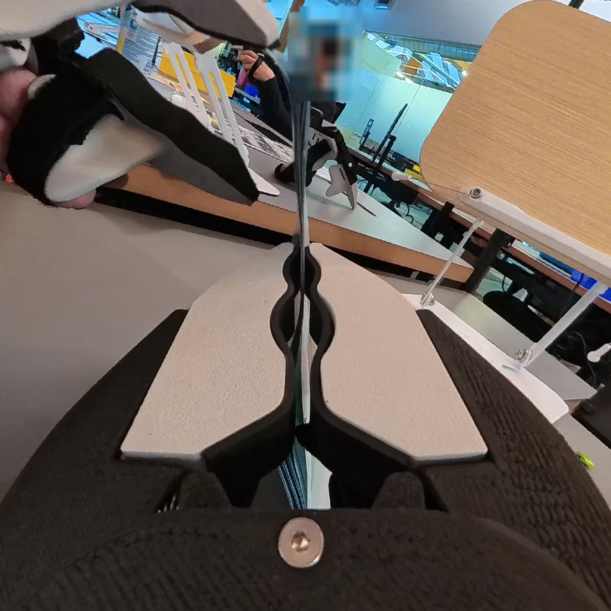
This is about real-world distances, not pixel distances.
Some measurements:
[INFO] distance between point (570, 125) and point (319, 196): 36.5cm
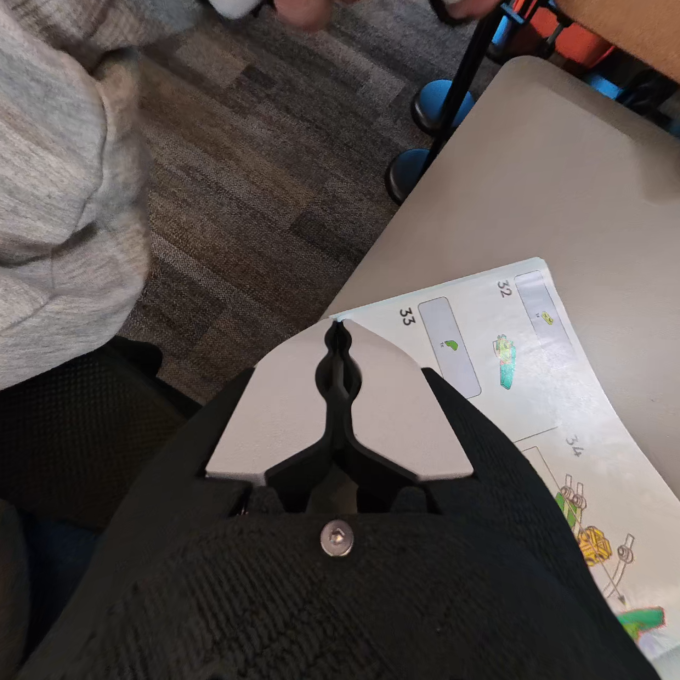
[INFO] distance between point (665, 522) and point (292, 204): 102.1cm
